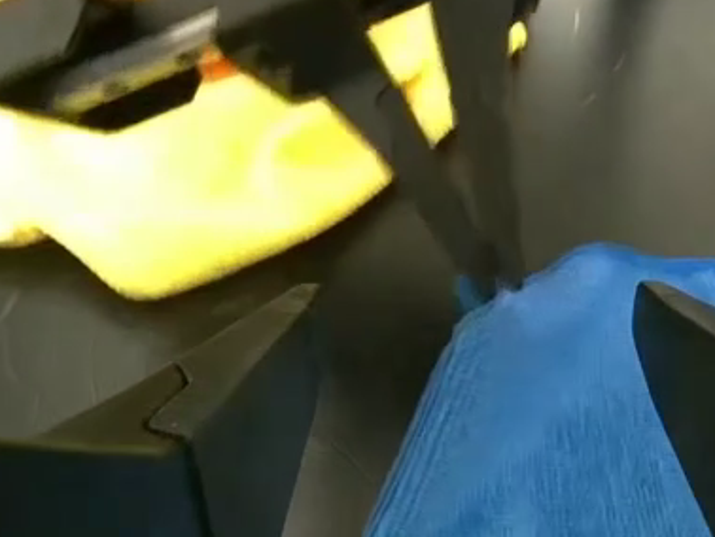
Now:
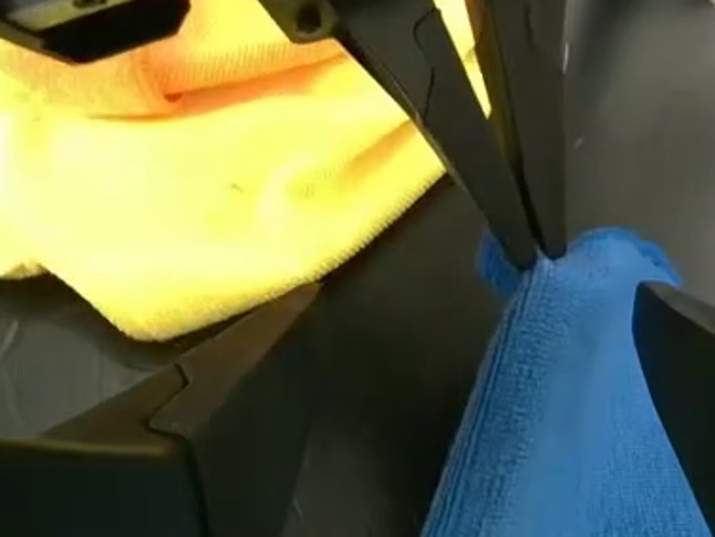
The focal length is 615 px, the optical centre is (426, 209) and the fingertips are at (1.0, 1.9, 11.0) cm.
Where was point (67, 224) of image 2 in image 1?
[69, 192]
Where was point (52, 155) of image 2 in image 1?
[59, 133]
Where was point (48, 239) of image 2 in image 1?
[52, 206]
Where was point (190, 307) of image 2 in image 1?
[187, 268]
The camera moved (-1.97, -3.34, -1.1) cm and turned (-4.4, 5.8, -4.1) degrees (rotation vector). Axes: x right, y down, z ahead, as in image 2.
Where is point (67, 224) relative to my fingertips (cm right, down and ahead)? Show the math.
In image 1: (69, 192)
Lens distortion: small
Corrected for the turn = (69, 192) rotated by (4.4, -5.8, 4.1) degrees = (-19, 112)
Disparity in y = 112 - 224 = -112 px
Pixels from centre = 112 - 209 = -97 px
Depth = (focal length * move down - pixels from centre * move ahead) / disparity = (615 * (-3.34) - (-97) * (-1.1)) / (-112) = (-2054.1 - 106.7) / (-112) = -2160.8 / (-112) = 19.3 cm
Right of the camera = (x - centre x) * depth / focal length = (67 - 426) * 19.3 / 615 = -11.3 cm
Down from the camera = (y - centre y) * depth / focal length = (224 - 209) * 19.3 / 615 = 0.5 cm
Offset = (right, down, depth) - fingertips = (-11.3, 0.5, 19.3) - (1.0, 1.9, 11.0) = (-12.3, -1.4, 8.3) cm
Is that point where the fingertips would close? no
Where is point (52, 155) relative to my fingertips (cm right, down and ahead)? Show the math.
In image 1: (59, 133)
Lens distortion: small
Corrected for the turn = (59, 133) rotated by (4.4, -5.8, 4.1) degrees = (-29, 47)
Disparity in y = 47 - 155 = -108 px
Pixels from centre = 47 - 209 = -162 px
Depth = (focal length * move down - pixels from centre * move ahead) / disparity = (615 * (-3.34) - (-162) * (-1.1)) / (-108) = (-2054.1 - 178.2) / (-108) = -2232.3 / (-108) = 20.7 cm
Right of the camera: about -12.8 cm
Down from the camera: about -1.8 cm
Offset = (right, down, depth) - fingertips = (-12.8, -1.8, 20.7) - (1.0, 1.9, 11.0) = (-13.8, -3.7, 9.7) cm
Is that point where the fingertips would close? no
